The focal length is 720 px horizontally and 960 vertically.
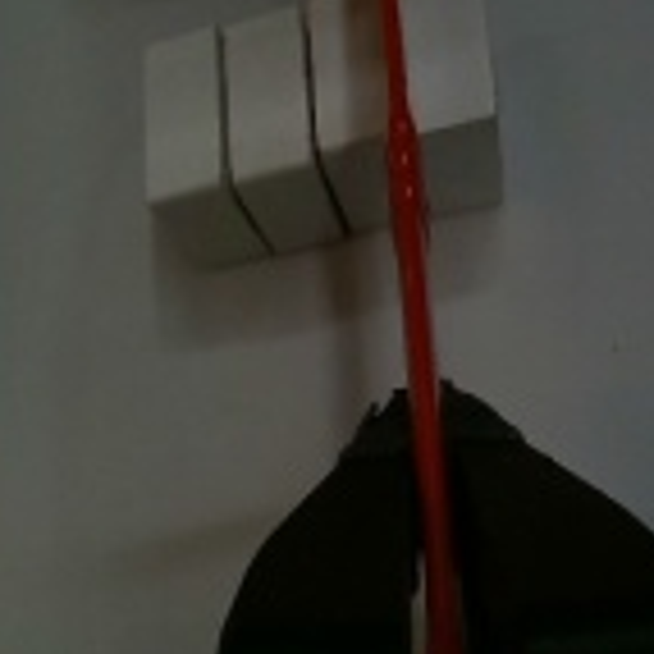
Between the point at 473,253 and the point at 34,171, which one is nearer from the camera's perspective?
the point at 473,253

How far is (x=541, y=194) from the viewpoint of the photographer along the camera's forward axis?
8.34 inches

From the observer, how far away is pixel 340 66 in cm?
19.4

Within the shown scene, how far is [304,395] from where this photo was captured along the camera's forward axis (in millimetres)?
214

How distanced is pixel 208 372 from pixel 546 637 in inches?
6.45

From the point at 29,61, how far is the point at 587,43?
19.7 centimetres

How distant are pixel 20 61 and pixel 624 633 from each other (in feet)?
0.873

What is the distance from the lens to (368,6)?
0.196 metres

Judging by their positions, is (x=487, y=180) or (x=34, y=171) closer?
(x=487, y=180)

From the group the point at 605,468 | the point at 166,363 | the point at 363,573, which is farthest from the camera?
the point at 166,363

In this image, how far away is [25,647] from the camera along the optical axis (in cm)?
21.5

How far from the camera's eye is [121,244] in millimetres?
243

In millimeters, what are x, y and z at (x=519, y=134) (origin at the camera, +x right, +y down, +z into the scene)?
(59, -44, 218)

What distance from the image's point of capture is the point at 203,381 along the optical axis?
0.223 metres

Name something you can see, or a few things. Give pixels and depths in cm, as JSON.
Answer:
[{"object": "roll", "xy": [317, 116], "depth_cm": 19.2}]

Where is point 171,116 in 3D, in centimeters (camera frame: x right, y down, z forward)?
(-4.3, -4.4, 20.6)

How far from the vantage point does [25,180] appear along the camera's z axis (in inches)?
10.20
